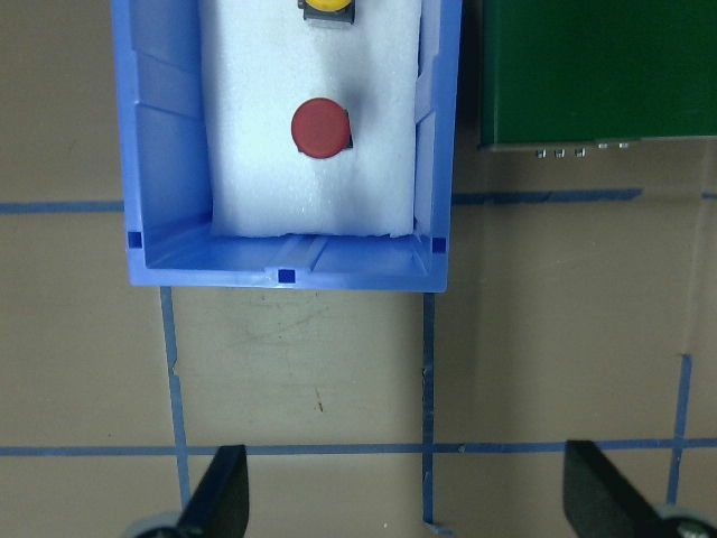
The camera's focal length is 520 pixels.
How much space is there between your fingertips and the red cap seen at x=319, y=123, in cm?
Roughly 23 centimetres.
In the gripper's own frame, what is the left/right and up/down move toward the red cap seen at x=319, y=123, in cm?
4 centimetres to the left; 13 centimetres up.
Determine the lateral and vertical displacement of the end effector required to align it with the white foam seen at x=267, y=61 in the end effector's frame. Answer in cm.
9 centimetres to the left; 19 centimetres up.
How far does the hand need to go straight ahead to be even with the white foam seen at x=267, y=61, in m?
Roughly 0.26 metres.
